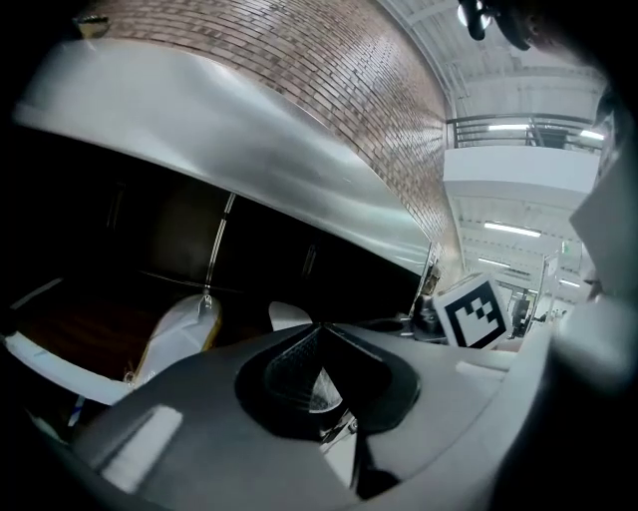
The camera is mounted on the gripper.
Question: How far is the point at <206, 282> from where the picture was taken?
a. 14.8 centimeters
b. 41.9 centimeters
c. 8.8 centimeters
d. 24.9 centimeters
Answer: b

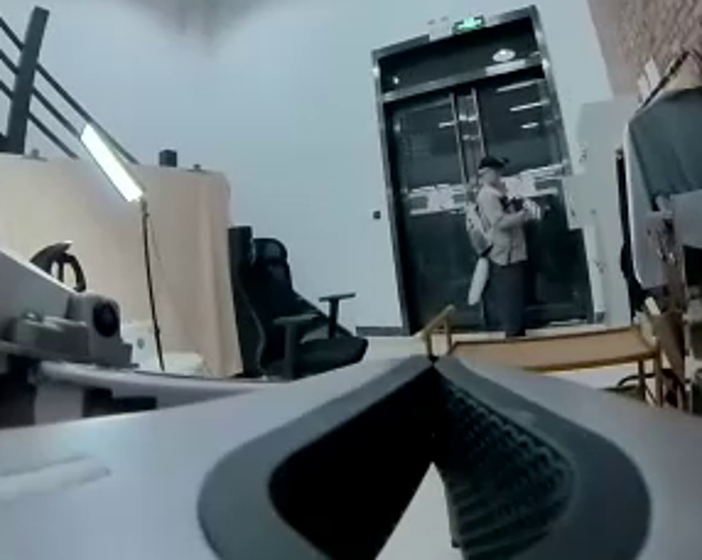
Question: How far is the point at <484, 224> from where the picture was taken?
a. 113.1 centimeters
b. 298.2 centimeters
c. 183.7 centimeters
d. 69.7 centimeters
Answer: b

